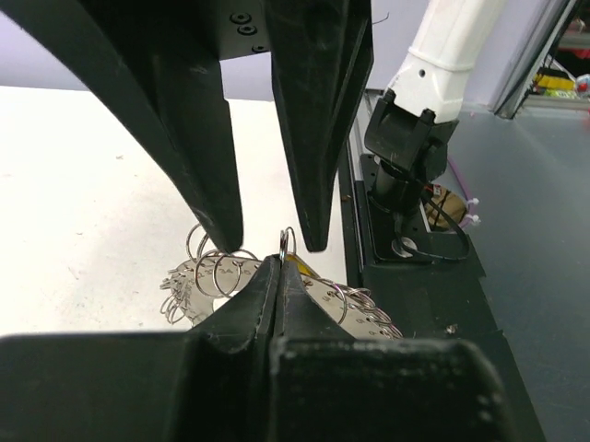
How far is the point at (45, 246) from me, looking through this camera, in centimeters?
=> 40.9 centimeters
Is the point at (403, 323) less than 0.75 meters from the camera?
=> Yes
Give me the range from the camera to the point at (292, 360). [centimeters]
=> 3.2 centimeters
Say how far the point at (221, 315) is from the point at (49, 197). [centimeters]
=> 48.1 centimeters
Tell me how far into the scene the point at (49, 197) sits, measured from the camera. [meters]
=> 0.462 meters
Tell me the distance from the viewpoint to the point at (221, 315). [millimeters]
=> 88 millimeters
